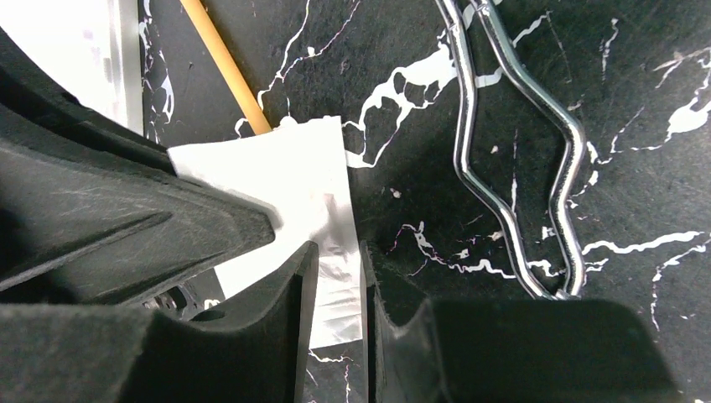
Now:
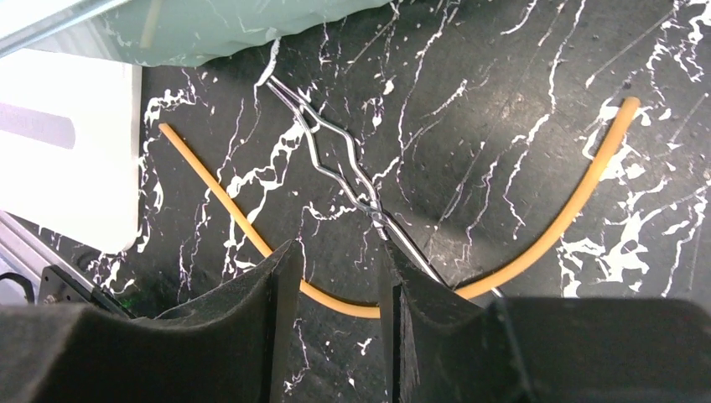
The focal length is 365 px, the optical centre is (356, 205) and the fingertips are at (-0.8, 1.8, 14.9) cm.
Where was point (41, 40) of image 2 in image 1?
out of view
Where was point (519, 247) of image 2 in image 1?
out of view
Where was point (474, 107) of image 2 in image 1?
out of view
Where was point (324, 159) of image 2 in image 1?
[483, 158]
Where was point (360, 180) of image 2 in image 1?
[553, 231]
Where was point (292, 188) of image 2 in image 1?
[391, 182]
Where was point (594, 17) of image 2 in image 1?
out of view
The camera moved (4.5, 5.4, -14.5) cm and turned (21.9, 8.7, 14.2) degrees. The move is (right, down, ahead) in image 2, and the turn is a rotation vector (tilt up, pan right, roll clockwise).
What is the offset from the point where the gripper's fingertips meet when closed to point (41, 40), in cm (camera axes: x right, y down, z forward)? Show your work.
Same point in image 1: out of view, so can't triangulate
Depth ≈ 15.0 cm
Right of the camera ≈ -13.1 cm
Down from the camera ≈ -6.8 cm
Offset = (right, down, depth) - fingertips = (-13.1, -6.8, 15.0) - (-0.8, 1.8, 14.9) = (-12.3, -8.6, 0.1) cm
Between the fingers? no
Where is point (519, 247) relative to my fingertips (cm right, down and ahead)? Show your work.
Same point in image 1: out of view, so can't triangulate
Depth ≈ 21.9 cm
Right of the camera = (x - centre x) × depth / focal length = (519 - 356) × 21.9 / 365 = 9.8 cm
Down from the camera = (y - centre y) × depth / focal length = (247 - 205) × 21.9 / 365 = 2.5 cm
Offset = (right, down, depth) - fingertips = (9.8, 2.5, 21.9) - (-0.8, 1.8, 14.9) = (10.6, 0.7, 7.0) cm
Between the fingers? no
